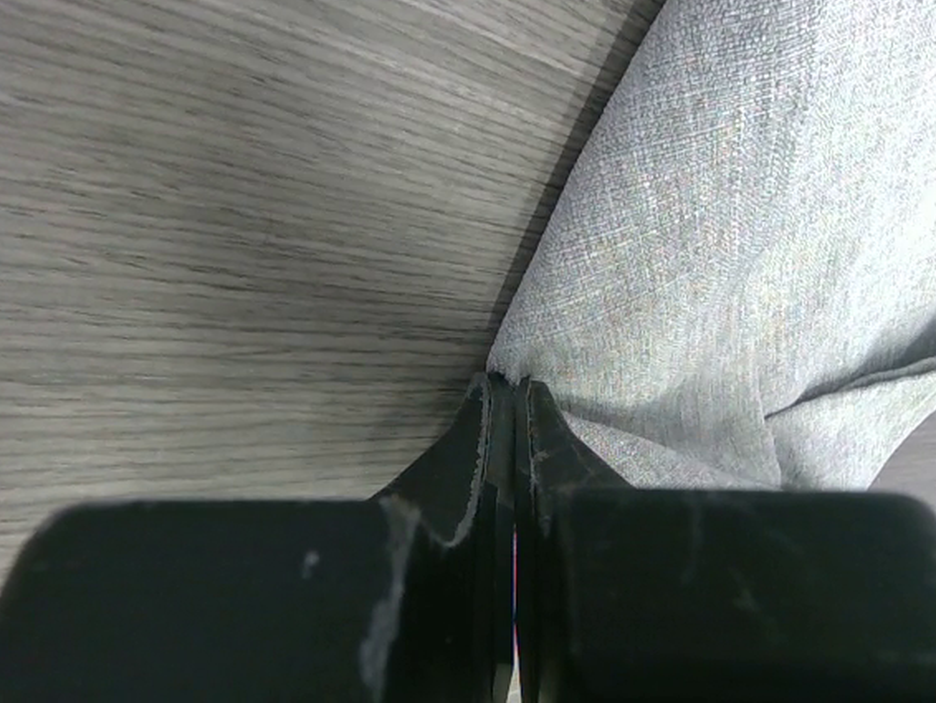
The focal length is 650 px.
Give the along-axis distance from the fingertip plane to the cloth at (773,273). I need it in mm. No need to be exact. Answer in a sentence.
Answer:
Moving straight along its axis, the tool tip reaches the level of the cloth after 46 millimetres.
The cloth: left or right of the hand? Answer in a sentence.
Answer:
Relative to my fingers, the cloth is on my right.
